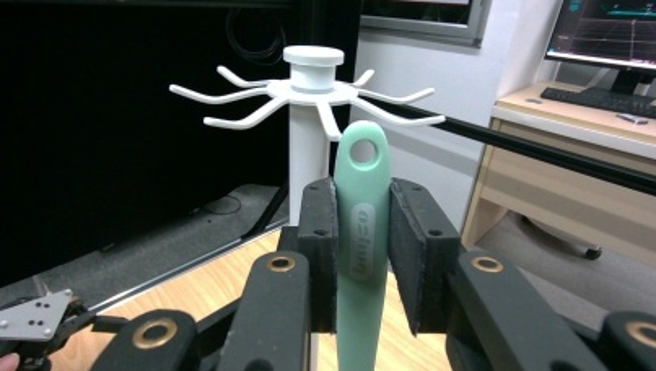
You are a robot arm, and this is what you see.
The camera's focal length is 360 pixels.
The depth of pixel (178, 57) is 1318 mm.
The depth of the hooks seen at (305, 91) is 151 mm.
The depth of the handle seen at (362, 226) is 108 mm.
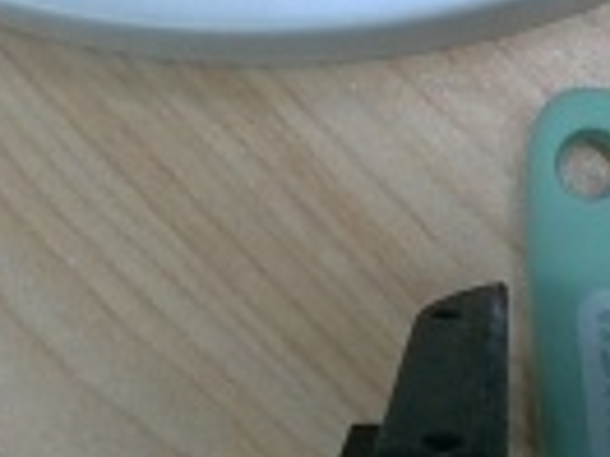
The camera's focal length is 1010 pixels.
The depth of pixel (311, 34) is 112 mm.
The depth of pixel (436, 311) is 91 mm.
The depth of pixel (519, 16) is 111 mm.
